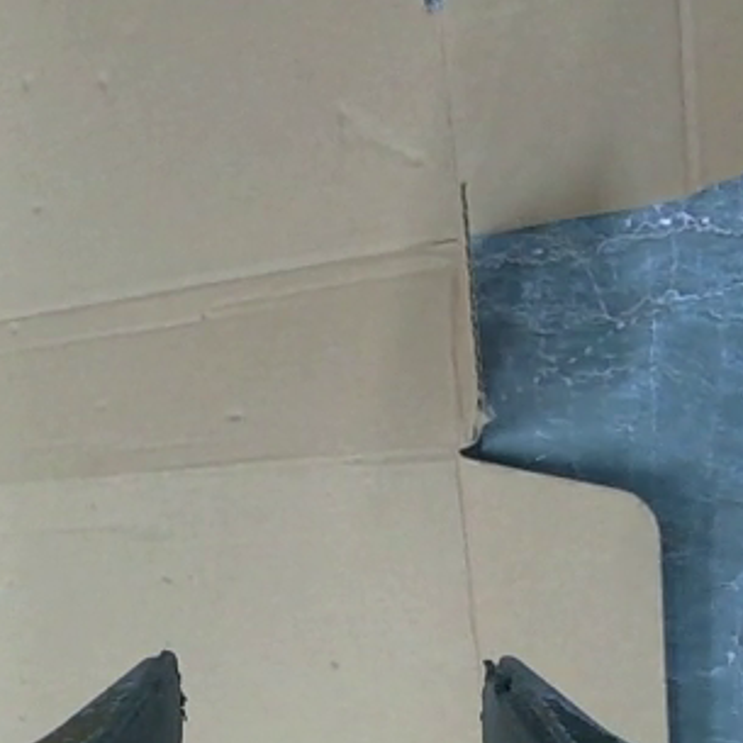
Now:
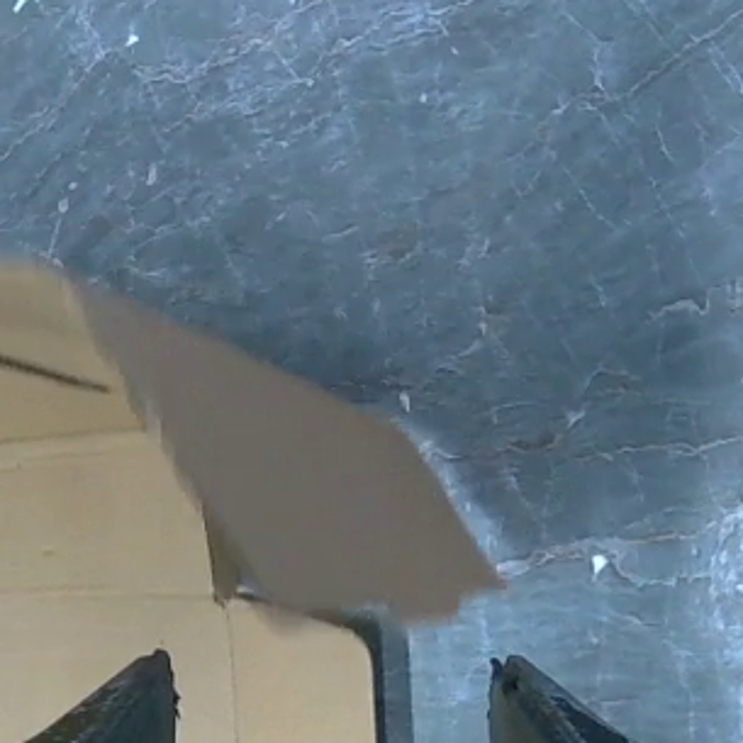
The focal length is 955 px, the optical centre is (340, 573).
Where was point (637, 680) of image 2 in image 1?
out of view
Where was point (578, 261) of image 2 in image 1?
out of view
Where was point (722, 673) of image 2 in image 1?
out of view
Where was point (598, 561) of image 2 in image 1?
out of view
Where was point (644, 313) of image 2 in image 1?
out of view
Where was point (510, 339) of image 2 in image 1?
out of view
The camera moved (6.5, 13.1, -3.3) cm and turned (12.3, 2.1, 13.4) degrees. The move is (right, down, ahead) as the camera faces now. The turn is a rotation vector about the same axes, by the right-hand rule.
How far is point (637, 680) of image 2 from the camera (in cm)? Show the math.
Match in image 1: out of view, so can't triangulate
Depth ≈ 29.3 cm
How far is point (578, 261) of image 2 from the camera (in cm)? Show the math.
Match in image 1: out of view, so can't triangulate
Depth ≈ 28.3 cm
